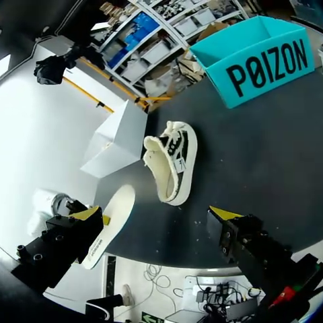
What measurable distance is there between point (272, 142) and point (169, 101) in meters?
0.52

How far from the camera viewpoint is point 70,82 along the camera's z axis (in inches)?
46.18

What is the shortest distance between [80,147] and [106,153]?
1.28 m

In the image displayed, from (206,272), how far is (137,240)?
77.1cm

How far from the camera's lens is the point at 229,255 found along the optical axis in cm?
6.8

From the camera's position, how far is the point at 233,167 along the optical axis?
1.003ft

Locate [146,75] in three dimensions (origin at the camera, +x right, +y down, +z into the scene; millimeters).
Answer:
(-275, -1642, 2361)

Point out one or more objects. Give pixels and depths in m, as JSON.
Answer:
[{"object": "teal box", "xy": [256, 61], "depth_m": 0.232}, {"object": "shoe", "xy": [172, 158], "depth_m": 0.340}]

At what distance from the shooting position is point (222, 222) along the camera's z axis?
0.265ft

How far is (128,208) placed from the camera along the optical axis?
293 millimetres

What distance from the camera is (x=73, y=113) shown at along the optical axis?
1.58m

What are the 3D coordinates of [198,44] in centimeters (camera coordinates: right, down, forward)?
(15.7, -47.1, 41.3)

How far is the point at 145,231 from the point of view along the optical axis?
0.39 meters

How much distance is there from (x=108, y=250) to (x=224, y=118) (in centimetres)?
63.5

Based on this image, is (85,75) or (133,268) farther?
(85,75)

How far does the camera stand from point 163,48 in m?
1.61

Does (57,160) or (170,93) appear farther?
(170,93)

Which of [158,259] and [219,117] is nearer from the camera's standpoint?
[158,259]
